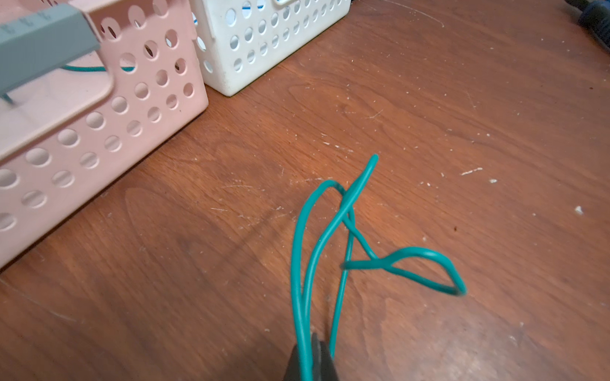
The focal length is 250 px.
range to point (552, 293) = 131 millimetres
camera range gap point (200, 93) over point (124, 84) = 45 millimetres
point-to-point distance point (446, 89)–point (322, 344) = 233 millimetres
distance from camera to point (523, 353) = 115 millimetres
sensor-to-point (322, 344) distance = 86 millimetres
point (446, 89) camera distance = 230 millimetres
